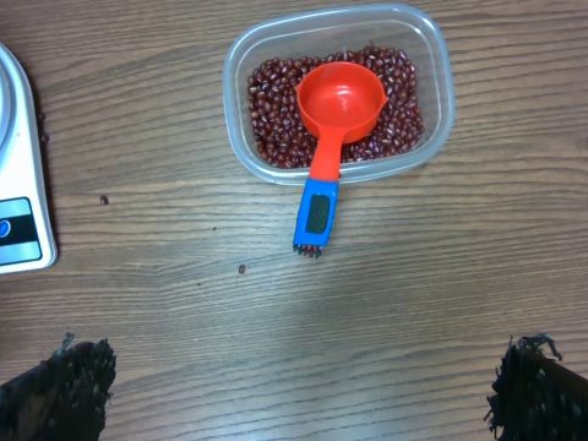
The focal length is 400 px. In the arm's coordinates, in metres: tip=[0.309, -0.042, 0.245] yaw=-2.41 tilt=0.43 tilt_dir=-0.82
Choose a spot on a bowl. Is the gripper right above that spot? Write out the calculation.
Bowl: pixel (316, 32)
Spot straight below the gripper: (312, 258)
Gap right in the picture ≈ 0.001 m
Gap up in the picture ≈ 0.171 m
Picture right, in the arm's axes = (cos(yaw), sin(yaw)) = (cos(-2.41), sin(-2.41)) = (-0.744, -0.668)
Picture up, in the arm's axes = (-sin(yaw), cos(yaw)) = (0.668, -0.744)
Move = gap right × picture right + gap up × picture up = 0.001 × (-0.744, -0.668) + 0.171 × (0.668, -0.744) = (0.113, -0.128) m
Target = tip + move = (0.309, -0.042) + (0.113, -0.128) = (0.422, -0.170) m
Distance to move = √(0.113² + (-0.128)²) = 0.171 m
Lined up (within 0.02 m)? 0.171 ≥ 0.02, so no
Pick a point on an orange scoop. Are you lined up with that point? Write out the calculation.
Orange scoop: pixel (341, 93)
Spot straight below the gripper: (312, 258)
Gap right in the picture ≈ 0.021 m
Gap up in the picture ≈ 0.134 m
Picture right, in the arm's axes = (cos(yaw), sin(yaw)) = (cos(-2.41), sin(-2.41)) = (-0.744, -0.668)
Picture up, in the arm's axes = (-sin(yaw), cos(yaw)) = (0.668, -0.744)
Move = gap right × picture right + gap up × picture up = 0.021 × (-0.744, -0.668) + 0.134 × (0.668, -0.744) = (0.074, -0.114) m
Target = tip + move = (0.309, -0.042) + (0.074, -0.114) = (0.383, -0.156) m
Distance to move = √(0.074² + (-0.114)²) = 0.136 m
Lined up (within 0.02 m)? 0.136 ≥ 0.02, so no
